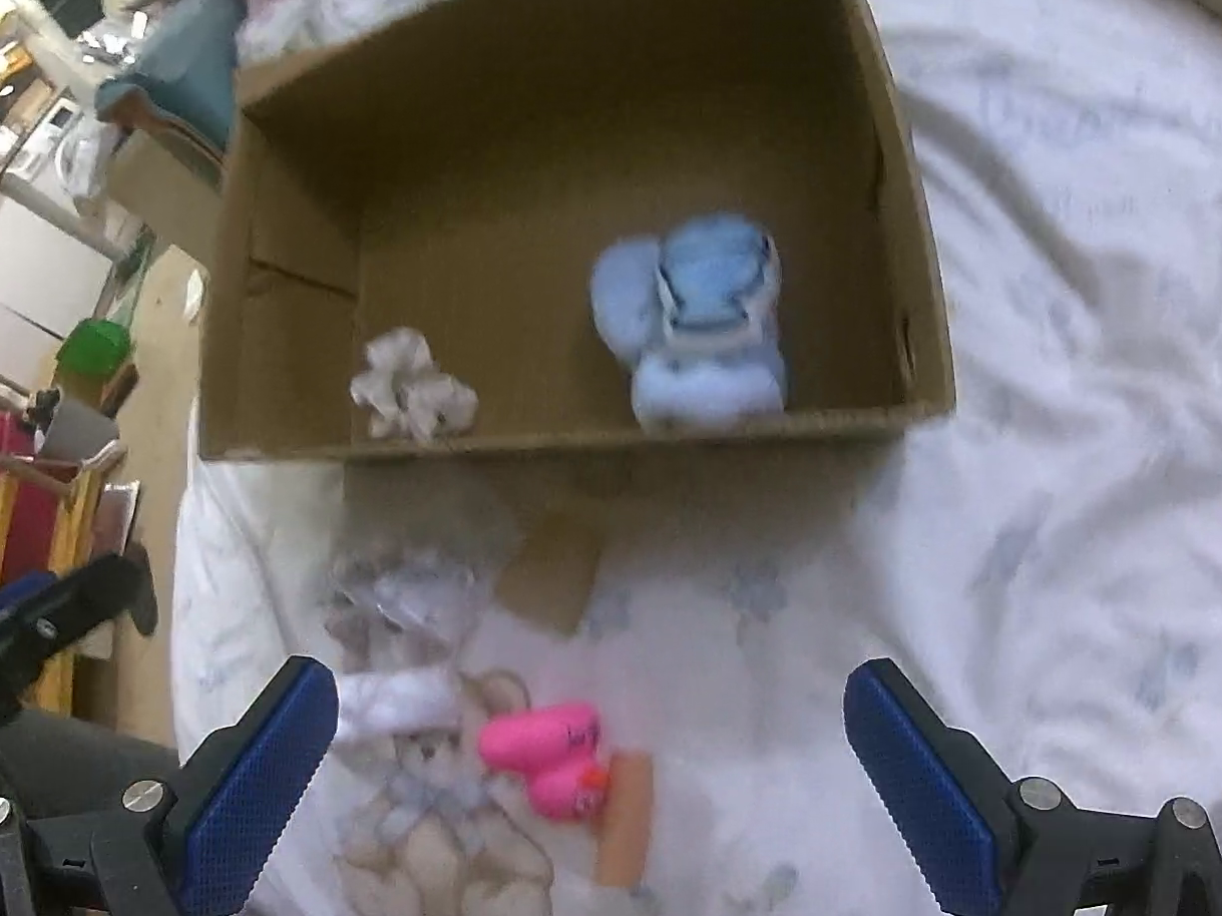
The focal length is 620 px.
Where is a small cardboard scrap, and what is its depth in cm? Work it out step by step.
Position in the image: (548, 575)
Edges: (528, 621), (580, 518)
Size in the image = √((580 - 528)² + (621 - 518)²) = 115 px
Actual size ≈ 4.8 cm
Depth = focal length · actual size / size in the image = 620 · 4.8 / 115 = 25.9 cm
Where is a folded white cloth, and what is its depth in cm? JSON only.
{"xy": [400, 699], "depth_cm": 23.6}
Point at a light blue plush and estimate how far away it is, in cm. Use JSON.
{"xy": [700, 326], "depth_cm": 19.1}
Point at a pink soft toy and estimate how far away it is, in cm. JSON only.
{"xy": [548, 748], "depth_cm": 19.2}
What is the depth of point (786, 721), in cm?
20.0
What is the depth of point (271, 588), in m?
0.311
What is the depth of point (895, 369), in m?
0.212
